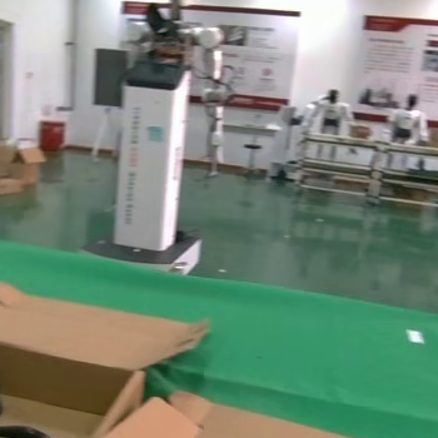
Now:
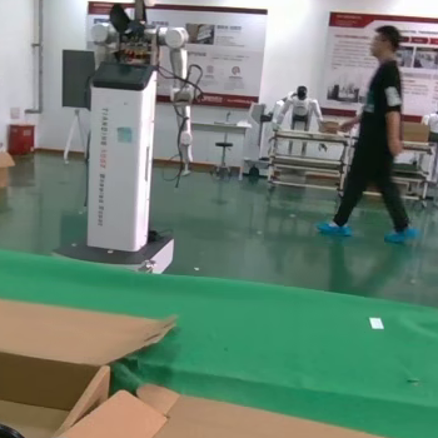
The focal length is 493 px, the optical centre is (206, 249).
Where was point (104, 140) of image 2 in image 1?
[135, 139]
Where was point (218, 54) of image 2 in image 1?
[250, 55]
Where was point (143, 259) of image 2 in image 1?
[171, 259]
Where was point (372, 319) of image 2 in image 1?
[410, 332]
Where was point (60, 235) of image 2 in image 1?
[88, 232]
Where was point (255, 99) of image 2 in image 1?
[286, 102]
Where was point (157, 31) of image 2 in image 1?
[191, 31]
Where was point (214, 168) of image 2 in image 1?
[242, 170]
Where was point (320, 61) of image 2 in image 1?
[353, 65]
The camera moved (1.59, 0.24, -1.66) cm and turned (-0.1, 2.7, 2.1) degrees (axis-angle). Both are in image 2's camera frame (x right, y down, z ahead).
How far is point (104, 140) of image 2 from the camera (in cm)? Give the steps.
Match in image 1: (135, 139)
Lens distortion: small
Without the rotation = (135, 139) rotated by (0.1, -2.7, -2.1) degrees = (107, 140)
Shift in x = 107 - 104 = 3 px, too small to triangulate
Depth by eye ≈ 248.5 cm
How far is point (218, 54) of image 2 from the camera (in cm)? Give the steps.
Match in image 1: (250, 55)
Lens distortion: small
Without the rotation = (250, 55) rotated by (0.1, -2.7, -2.1) degrees = (220, 53)
Shift in x = 220 - 218 = 2 px, too small to triangulate
Depth by eye ≈ 663.2 cm
